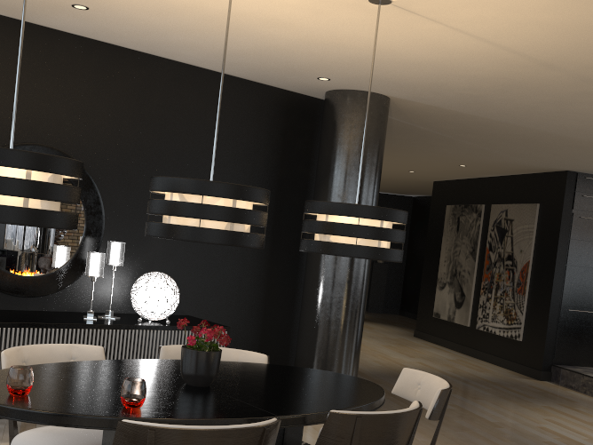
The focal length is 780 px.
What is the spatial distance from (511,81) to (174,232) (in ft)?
10.6

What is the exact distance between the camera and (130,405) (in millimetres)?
2907

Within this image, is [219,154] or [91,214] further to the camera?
[219,154]

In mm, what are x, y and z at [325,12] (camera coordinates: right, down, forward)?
(158, -1155, 4435)

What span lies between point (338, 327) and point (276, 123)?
1807mm

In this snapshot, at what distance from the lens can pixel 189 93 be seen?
6200 millimetres

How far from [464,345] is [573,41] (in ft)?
26.9

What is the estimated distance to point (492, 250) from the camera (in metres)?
11.6

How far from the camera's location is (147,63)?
19.6 ft

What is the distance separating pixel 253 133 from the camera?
6.61 meters

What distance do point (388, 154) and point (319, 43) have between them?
5.67 m

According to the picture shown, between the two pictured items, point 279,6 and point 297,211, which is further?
point 297,211

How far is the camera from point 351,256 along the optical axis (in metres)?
3.81

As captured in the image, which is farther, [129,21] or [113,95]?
[113,95]

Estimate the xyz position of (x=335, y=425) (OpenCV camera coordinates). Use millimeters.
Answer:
(157, 827, 3143)

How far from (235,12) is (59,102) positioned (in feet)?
5.38

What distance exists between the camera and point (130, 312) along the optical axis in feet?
19.6

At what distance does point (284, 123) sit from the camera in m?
6.81

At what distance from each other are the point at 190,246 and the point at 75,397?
331 centimetres

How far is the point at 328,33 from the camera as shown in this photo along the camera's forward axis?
4.85 meters

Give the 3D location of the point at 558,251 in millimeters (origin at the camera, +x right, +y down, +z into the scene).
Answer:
(3379, 383, 10181)

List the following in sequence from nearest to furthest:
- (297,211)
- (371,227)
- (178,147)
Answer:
(371,227)
(178,147)
(297,211)

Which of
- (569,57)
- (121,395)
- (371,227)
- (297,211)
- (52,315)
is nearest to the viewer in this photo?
(121,395)
